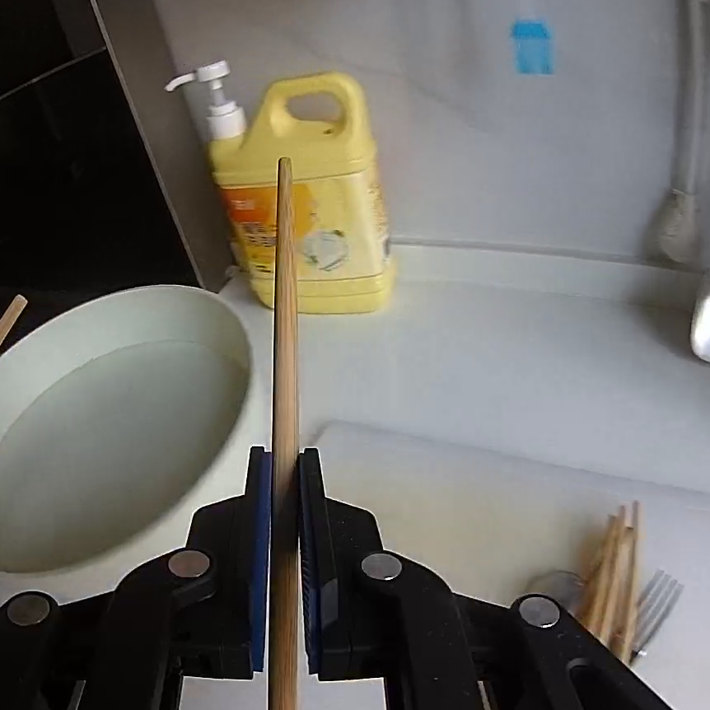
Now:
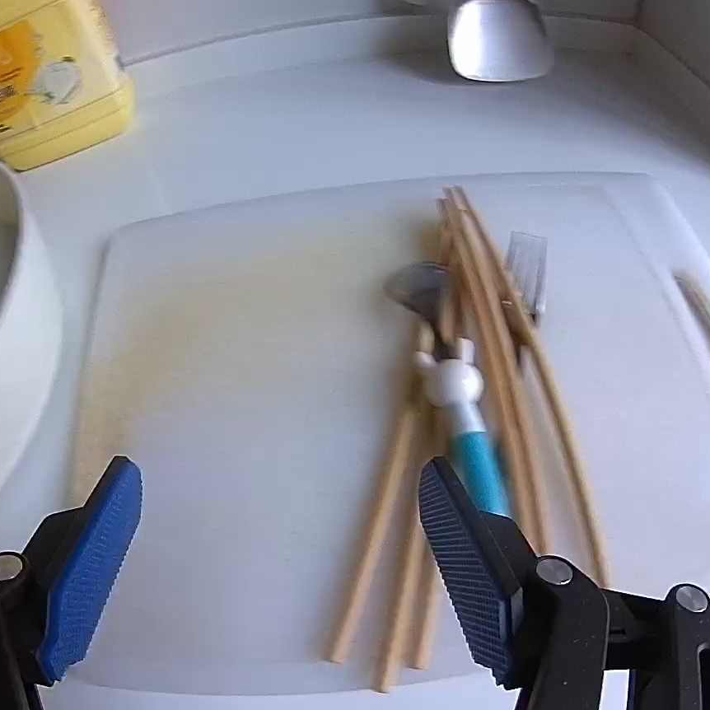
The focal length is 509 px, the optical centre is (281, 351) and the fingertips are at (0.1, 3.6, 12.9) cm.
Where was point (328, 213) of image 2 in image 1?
[513, 487]
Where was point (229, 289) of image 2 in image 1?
[399, 528]
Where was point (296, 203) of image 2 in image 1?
[491, 464]
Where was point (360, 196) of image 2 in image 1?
[549, 479]
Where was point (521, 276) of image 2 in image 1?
[644, 616]
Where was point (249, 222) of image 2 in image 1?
[443, 468]
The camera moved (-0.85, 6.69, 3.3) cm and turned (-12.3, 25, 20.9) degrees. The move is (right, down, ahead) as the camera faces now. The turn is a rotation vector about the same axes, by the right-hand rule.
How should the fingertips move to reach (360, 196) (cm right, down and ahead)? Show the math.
In image 1: (549, 479)
Lens distortion: too large to triangulate
Depth: about 29.8 cm
Right of the camera: about 4.8 cm
Down from the camera: about -9.5 cm
Offset = (right, down, depth) - fingertips = (4.8, -9.5, 29.8) - (0.1, 3.6, 12.9) = (4.7, -13.1, 16.9) cm
If I closed now, would that point be between the fingertips? no
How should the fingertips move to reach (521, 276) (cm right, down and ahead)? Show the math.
In image 1: (644, 616)
Lens distortion: too large to triangulate
Depth: about 24.8 cm
Right of the camera: about 12.9 cm
Down from the camera: about -4.0 cm
Offset = (right, down, depth) - fingertips = (12.9, -4.0, 24.8) - (0.1, 3.6, 12.9) = (12.8, -7.6, 11.9) cm
If I closed now, would that point be between the fingertips? no
